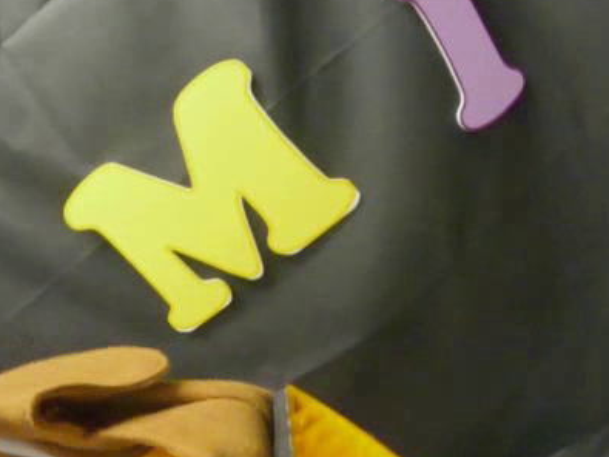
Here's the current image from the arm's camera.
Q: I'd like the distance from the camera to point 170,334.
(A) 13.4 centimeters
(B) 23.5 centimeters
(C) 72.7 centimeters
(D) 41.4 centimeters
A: (C) 72.7 centimeters
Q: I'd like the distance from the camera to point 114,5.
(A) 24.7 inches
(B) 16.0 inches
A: (A) 24.7 inches
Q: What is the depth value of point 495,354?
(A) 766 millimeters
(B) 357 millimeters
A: (A) 766 millimeters
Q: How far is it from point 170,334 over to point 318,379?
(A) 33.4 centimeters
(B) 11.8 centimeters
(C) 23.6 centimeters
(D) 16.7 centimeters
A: (C) 23.6 centimeters
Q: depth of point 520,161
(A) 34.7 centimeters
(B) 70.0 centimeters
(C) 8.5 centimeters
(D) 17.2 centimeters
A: (B) 70.0 centimeters
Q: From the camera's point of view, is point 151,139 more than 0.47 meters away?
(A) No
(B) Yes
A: (B) Yes
